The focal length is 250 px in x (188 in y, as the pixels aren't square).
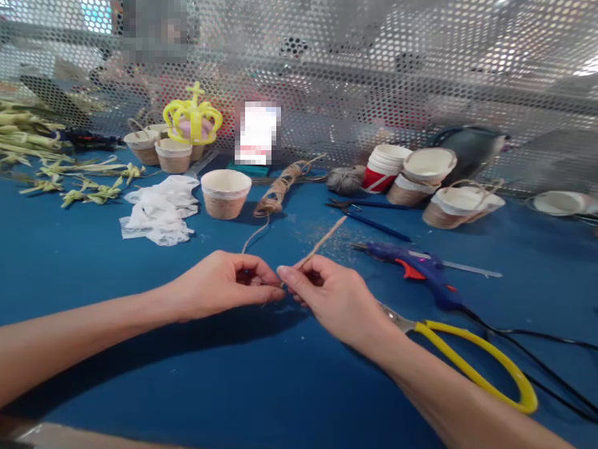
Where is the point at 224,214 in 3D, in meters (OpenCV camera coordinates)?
(-0.115, -0.020, 0.373)

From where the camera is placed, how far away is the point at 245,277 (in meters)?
0.263

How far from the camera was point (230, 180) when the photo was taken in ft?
1.154

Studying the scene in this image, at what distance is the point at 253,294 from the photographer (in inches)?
8.90

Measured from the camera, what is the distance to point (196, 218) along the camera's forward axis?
0.381 metres

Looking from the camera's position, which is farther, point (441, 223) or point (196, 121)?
point (441, 223)

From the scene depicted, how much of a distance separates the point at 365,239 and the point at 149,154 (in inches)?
17.52

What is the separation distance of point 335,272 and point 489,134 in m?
0.457

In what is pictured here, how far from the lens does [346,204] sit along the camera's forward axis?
1.648ft

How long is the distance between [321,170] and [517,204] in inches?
17.73

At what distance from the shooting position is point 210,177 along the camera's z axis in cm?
34.4

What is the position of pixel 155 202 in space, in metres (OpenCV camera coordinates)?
(-0.217, -0.043, 0.350)

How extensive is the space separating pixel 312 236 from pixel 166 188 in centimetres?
25.3

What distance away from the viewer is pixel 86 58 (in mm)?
450

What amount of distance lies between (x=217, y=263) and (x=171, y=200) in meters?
0.208

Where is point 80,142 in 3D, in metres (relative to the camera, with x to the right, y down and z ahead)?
(-0.484, -0.239, 0.466)

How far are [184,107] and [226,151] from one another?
0.166 m

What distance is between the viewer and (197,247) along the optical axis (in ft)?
1.098

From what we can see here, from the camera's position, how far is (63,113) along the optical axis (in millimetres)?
511
